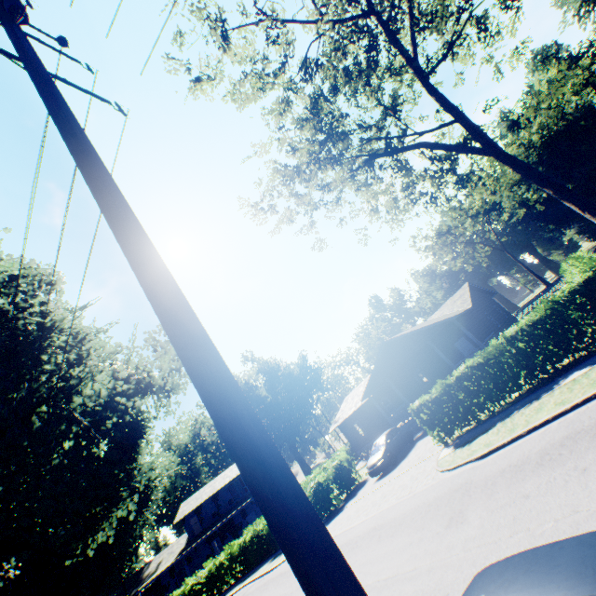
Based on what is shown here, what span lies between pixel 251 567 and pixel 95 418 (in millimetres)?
19889

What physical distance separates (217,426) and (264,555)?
95.2 feet

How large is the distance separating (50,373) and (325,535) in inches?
585

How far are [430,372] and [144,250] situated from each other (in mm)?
29691

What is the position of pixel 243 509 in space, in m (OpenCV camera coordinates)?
(-7.28, 28.33, 39.84)

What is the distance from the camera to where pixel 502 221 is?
62.0 meters

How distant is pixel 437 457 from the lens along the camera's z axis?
42.8 feet

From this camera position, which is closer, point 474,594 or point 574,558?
point 574,558

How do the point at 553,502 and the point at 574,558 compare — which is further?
the point at 553,502

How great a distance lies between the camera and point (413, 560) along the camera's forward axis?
7.29m

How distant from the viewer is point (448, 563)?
244 inches

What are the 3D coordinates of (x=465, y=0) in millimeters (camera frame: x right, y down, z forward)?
(7375, -13128, 13148)

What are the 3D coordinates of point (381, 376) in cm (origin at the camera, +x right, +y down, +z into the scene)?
(711, 672, 2544)

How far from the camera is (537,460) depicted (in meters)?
7.20

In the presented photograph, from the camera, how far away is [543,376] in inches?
462

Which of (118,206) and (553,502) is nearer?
(118,206)

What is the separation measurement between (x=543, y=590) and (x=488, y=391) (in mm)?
12604

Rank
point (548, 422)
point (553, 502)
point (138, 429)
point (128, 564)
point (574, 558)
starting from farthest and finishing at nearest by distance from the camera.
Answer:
point (128, 564) → point (138, 429) → point (548, 422) → point (553, 502) → point (574, 558)

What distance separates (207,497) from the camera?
39438 millimetres

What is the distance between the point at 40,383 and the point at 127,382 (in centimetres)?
619

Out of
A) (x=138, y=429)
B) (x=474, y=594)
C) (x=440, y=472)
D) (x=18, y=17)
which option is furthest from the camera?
(x=138, y=429)

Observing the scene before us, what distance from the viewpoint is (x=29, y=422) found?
34.9 ft

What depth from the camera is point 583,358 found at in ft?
35.2
